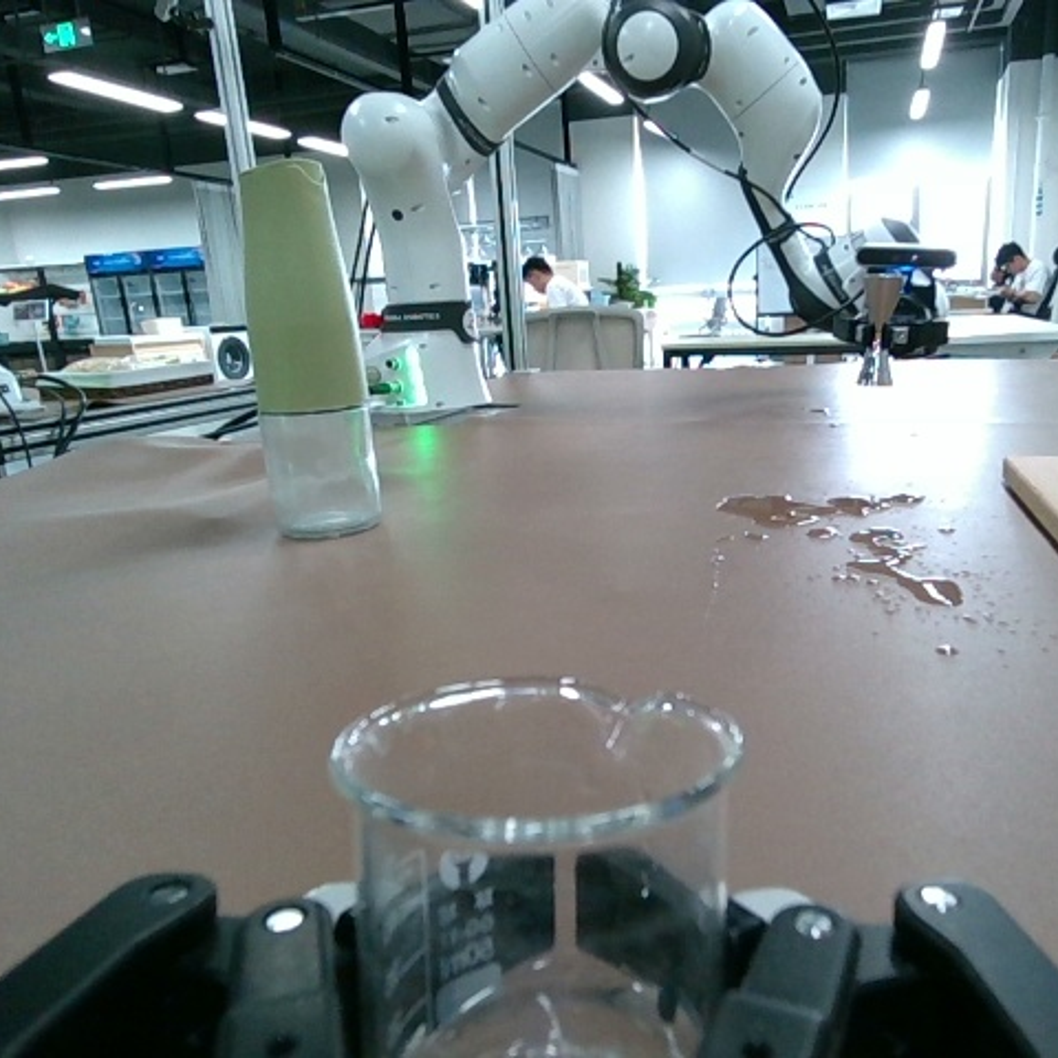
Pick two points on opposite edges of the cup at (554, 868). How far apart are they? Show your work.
Actual size ≈ 4.9 cm
Opposite edges: (360, 868), (724, 868)
Size in pixels = 724 - 360 = 364 px
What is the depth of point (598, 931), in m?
0.104
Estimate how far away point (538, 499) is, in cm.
64.6
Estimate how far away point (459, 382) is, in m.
1.140
